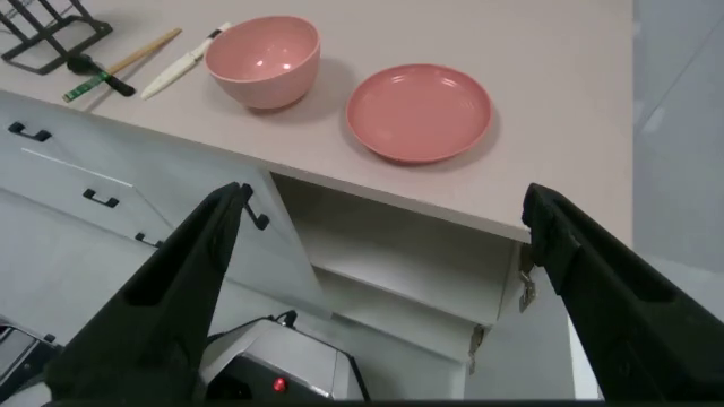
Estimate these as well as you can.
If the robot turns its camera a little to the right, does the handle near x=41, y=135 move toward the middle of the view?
no
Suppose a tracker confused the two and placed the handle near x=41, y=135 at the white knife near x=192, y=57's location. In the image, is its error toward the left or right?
right
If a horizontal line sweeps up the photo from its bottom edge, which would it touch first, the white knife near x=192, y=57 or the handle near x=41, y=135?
the handle
